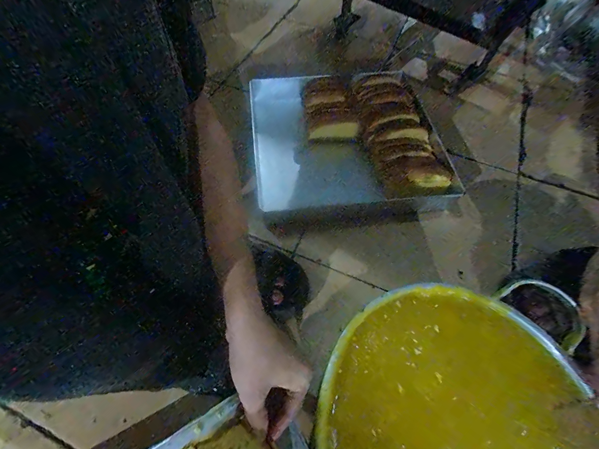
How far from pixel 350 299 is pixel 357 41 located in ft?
2.708

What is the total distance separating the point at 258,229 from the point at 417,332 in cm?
35.1

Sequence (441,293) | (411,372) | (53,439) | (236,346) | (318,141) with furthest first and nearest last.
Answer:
1. (318,141)
2. (53,439)
3. (441,293)
4. (411,372)
5. (236,346)

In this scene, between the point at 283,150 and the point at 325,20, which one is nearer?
the point at 283,150

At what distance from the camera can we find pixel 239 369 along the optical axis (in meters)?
0.284

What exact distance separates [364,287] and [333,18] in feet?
2.826

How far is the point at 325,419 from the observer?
28.8 centimetres

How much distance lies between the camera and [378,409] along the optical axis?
298 mm

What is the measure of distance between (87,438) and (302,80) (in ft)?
2.806

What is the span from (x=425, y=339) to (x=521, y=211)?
0.395 metres

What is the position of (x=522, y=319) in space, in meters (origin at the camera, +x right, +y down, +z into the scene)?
(0.256, 0.109, 0.335)

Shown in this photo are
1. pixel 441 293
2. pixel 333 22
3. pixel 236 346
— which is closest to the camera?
pixel 236 346

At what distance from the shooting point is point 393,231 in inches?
24.26

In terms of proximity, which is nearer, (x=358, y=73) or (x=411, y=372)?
(x=411, y=372)

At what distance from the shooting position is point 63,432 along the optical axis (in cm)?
42.0

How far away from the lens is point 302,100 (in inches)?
31.95

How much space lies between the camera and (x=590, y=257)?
49.3 centimetres

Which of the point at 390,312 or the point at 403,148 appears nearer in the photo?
the point at 390,312

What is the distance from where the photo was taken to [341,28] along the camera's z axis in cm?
91.9

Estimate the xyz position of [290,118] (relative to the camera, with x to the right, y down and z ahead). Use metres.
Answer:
(-0.027, -0.295, 0.812)

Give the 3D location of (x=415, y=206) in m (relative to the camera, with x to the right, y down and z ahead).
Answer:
(0.248, -0.038, 0.624)

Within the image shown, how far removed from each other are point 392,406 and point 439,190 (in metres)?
0.445

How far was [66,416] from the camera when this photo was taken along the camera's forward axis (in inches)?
16.85
